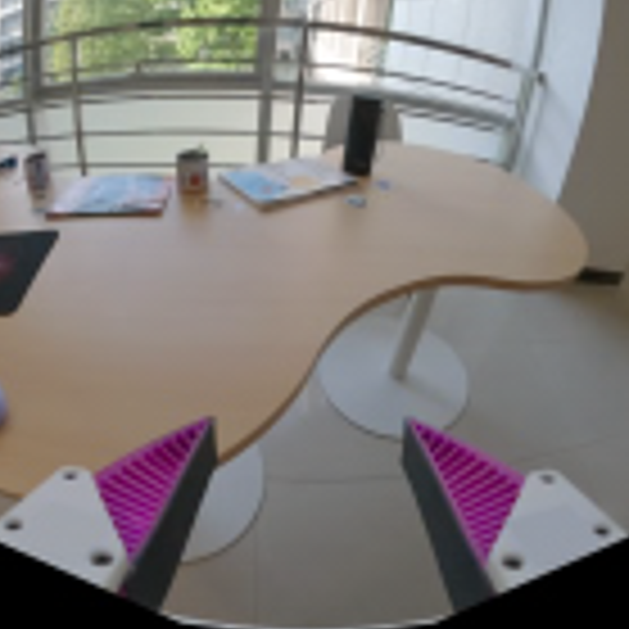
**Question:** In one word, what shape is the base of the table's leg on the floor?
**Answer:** Round

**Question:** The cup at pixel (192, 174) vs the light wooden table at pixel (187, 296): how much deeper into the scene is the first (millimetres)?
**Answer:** 206 mm

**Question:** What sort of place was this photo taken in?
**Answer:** It is an indoor space with a tiled floor, a metal railing and big windows with greenery outside.

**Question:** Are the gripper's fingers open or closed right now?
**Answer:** The gripper is open, with a wide gap between its two fingers.

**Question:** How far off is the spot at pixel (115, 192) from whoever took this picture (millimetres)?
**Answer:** 782 mm

